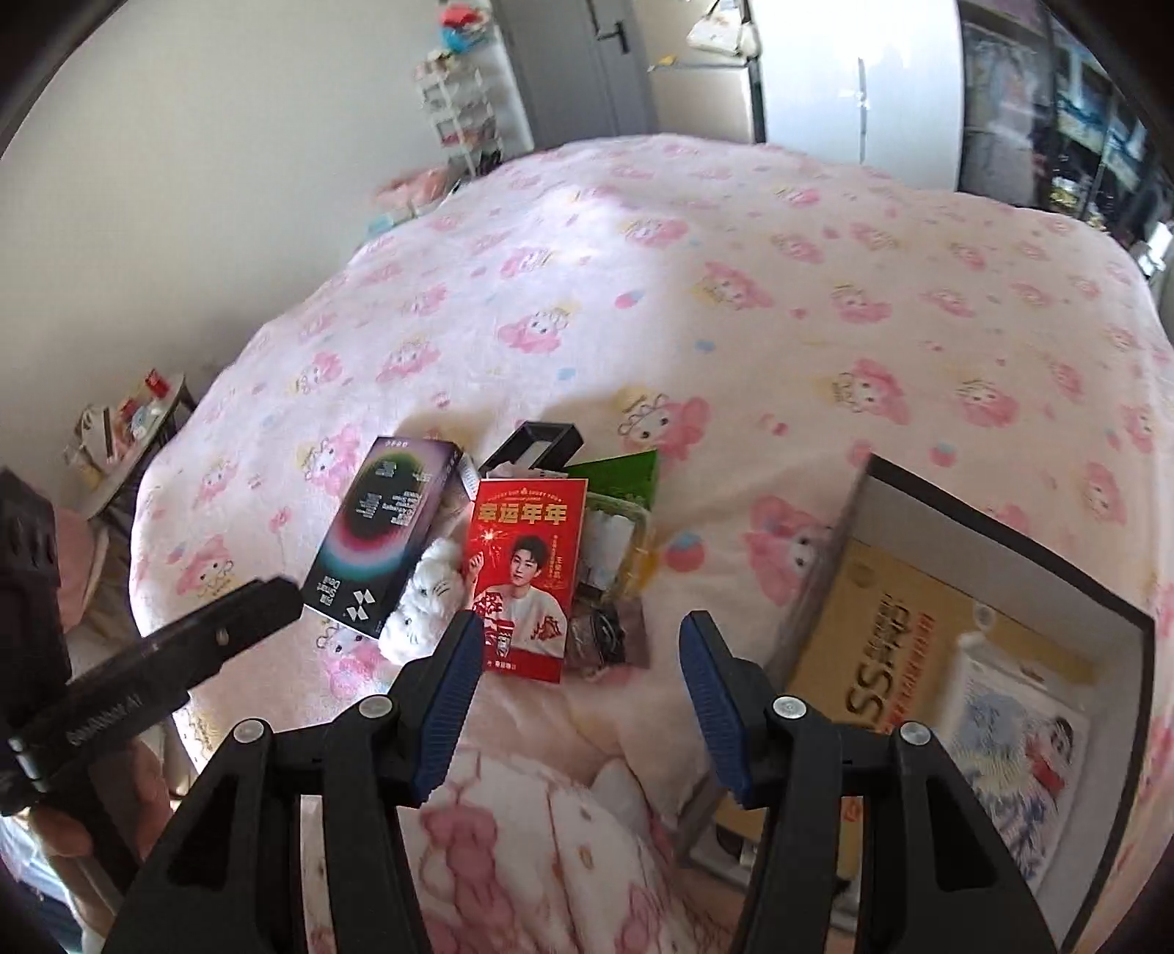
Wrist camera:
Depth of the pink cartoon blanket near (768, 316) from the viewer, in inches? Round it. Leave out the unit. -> 17
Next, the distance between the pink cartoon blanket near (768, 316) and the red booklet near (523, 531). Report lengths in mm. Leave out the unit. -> 351
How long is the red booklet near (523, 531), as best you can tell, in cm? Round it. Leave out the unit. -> 14
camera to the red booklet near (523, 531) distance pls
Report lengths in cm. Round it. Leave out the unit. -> 31
